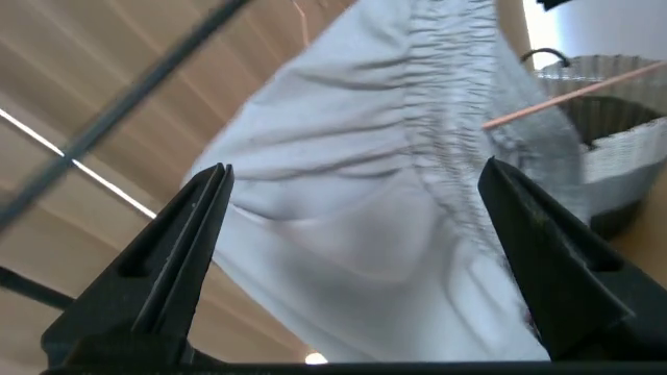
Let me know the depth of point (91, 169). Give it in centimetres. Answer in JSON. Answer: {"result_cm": 72.8}
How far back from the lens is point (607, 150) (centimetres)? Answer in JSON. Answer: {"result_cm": 74.3}
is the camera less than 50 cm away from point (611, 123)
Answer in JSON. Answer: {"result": false}
